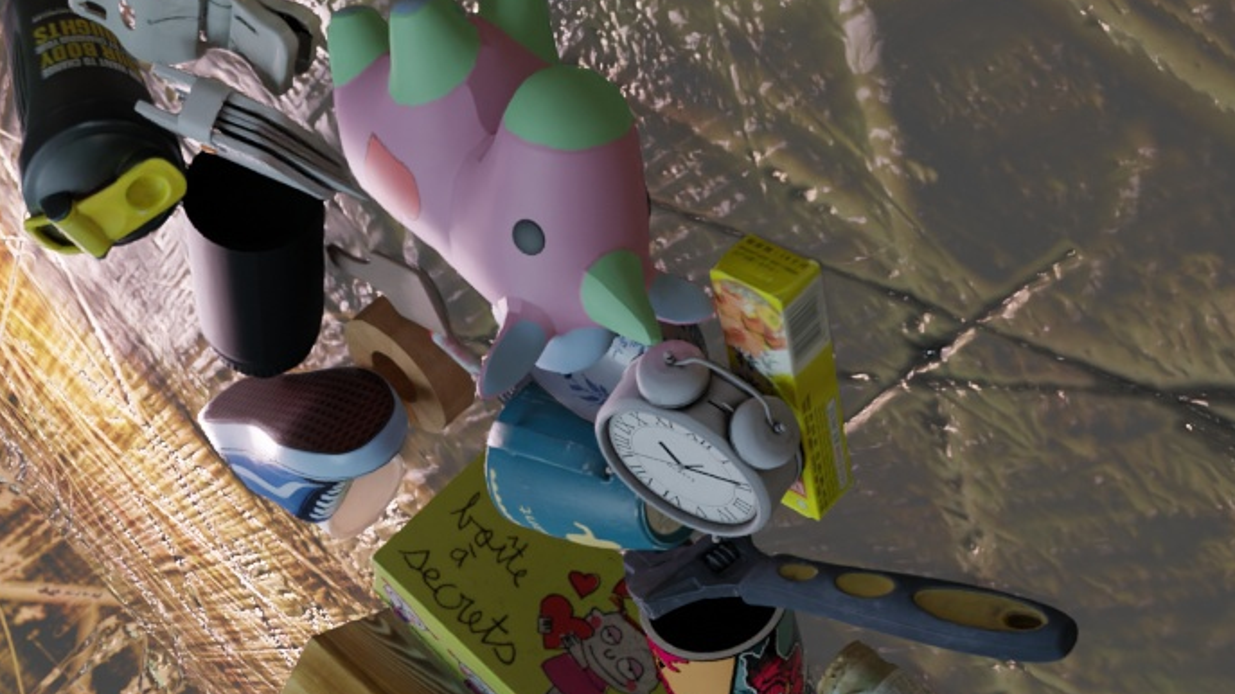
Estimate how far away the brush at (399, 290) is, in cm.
102.9
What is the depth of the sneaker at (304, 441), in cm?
112.1
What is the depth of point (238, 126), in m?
0.914
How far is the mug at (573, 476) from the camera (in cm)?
87.8
